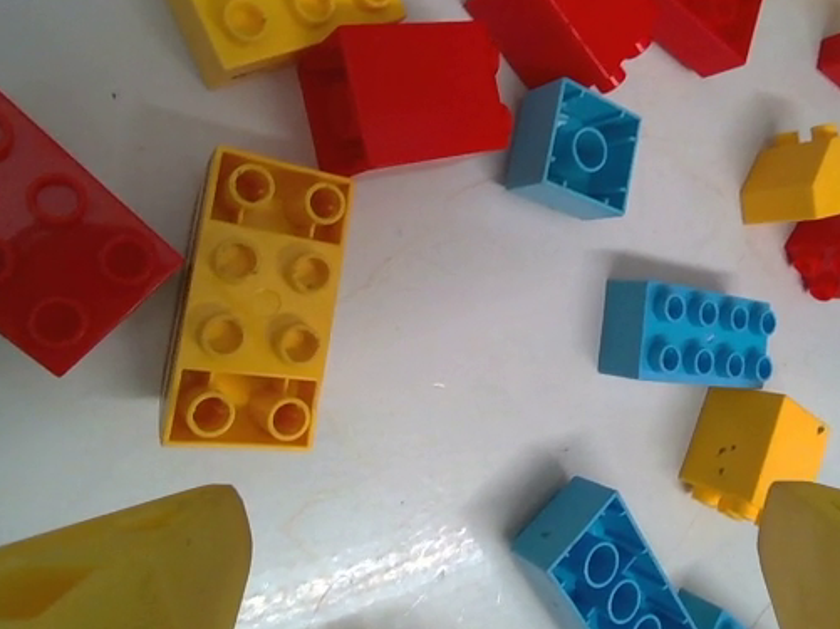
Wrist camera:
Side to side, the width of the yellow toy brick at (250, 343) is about 1.2 in.
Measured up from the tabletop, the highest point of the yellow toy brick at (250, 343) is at 0.9 in.
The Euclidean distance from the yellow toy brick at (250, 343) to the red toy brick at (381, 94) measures 2.4 in.
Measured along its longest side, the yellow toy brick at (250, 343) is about 2.5 in.
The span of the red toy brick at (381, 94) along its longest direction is 1.9 in.
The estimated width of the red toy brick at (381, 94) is 1.2 in.
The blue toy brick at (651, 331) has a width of 1.2 in.
